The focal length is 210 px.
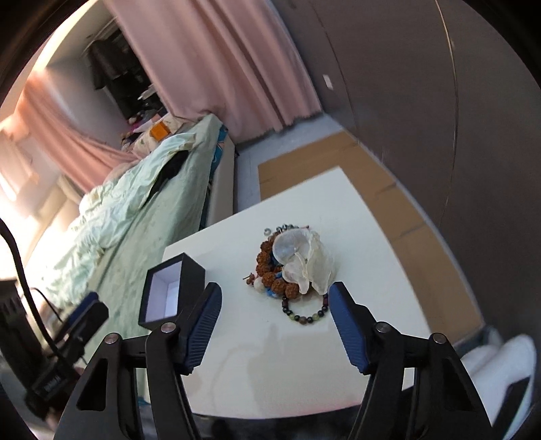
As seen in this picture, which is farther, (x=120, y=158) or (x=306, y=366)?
(x=120, y=158)

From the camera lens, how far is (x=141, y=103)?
168.2 cm

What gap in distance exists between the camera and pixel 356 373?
0.17 m

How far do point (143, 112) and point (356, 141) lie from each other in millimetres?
2528

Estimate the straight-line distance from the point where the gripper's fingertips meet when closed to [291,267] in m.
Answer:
0.13

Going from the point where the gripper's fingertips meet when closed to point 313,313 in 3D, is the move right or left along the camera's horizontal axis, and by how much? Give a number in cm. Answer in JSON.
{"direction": "right", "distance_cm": 4.7}

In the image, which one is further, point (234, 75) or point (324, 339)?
point (234, 75)

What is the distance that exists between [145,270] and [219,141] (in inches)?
42.52

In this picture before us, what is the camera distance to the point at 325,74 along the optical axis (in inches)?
40.12

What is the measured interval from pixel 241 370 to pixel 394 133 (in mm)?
895

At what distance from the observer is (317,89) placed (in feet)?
4.46

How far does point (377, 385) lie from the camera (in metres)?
0.04

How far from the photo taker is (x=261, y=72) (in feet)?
3.96

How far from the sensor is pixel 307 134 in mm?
1450

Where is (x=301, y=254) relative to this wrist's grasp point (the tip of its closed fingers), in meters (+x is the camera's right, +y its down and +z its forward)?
(0.034, -0.010, 0.131)

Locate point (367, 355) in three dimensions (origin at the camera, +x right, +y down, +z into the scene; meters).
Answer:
(0.034, 0.045, 0.061)

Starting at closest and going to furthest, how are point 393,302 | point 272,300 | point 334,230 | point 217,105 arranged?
point 393,302, point 272,300, point 334,230, point 217,105

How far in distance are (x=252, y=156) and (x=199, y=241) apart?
1.32 meters

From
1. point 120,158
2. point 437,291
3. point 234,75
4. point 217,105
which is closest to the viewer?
point 437,291

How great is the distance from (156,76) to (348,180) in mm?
1592

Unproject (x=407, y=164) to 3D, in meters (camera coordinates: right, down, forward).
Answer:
(0.535, -0.273, 0.674)

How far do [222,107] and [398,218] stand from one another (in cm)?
147.7

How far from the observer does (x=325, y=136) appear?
4.355ft

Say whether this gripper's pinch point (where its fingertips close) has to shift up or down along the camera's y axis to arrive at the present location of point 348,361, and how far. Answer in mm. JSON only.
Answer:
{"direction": "down", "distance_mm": 102}

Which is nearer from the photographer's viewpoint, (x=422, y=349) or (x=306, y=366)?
(x=422, y=349)

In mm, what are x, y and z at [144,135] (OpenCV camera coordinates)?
(-1222, -924, 1532)

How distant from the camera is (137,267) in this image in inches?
19.48
